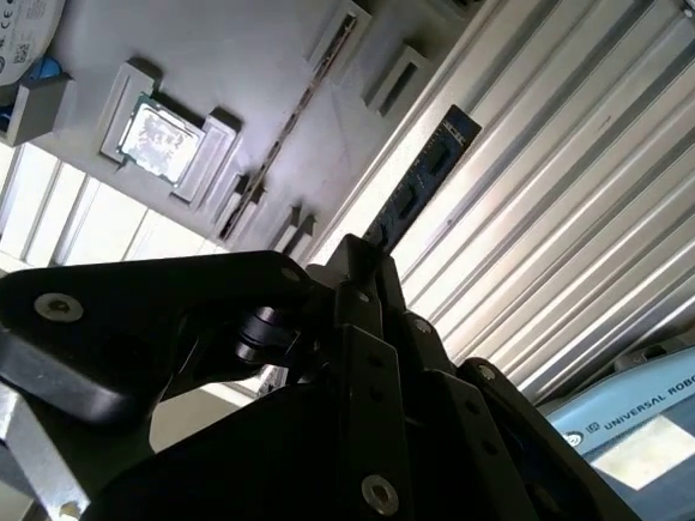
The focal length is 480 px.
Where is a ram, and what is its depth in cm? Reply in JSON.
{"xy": [423, 180], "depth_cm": 14.0}
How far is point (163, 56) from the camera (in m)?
0.24
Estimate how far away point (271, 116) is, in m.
0.26
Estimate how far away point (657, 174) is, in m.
0.28
